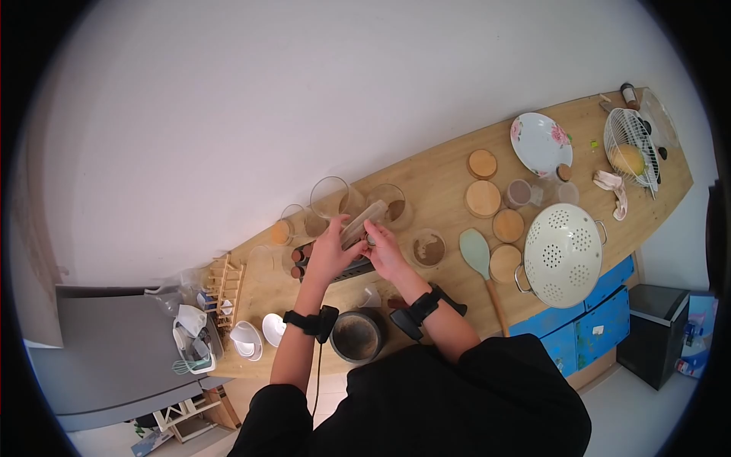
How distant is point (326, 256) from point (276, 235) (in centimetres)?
40.0

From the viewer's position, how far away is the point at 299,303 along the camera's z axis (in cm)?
36.9

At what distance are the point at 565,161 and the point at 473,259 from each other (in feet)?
1.342

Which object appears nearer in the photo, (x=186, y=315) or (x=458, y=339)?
(x=458, y=339)

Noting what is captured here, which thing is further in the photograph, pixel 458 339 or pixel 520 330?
pixel 520 330

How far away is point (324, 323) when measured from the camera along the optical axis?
1.281 ft

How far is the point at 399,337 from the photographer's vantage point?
21.50 inches

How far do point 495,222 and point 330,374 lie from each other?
642 mm

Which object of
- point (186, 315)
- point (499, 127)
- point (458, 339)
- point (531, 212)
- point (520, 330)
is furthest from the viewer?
point (520, 330)

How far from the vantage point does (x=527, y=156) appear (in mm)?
508

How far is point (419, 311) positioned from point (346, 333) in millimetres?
265

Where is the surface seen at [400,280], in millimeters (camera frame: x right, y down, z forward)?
(58, 73, 412)

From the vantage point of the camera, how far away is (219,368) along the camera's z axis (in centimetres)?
83.3

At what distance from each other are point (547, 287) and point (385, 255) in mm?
399

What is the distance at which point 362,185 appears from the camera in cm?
64.1

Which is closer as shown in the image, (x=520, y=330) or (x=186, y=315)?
(x=186, y=315)

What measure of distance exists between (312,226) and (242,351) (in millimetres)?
517

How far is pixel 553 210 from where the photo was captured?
0.407 m

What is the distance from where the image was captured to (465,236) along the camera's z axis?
544mm

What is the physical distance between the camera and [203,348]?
29.50 inches

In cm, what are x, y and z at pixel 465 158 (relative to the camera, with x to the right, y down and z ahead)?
(26.4, -22.0, 56.5)

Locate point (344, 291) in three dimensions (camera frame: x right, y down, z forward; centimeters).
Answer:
(-6.6, 14.8, 65.0)

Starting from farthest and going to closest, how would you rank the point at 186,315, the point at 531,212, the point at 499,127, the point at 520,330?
the point at 520,330 > the point at 186,315 > the point at 499,127 > the point at 531,212
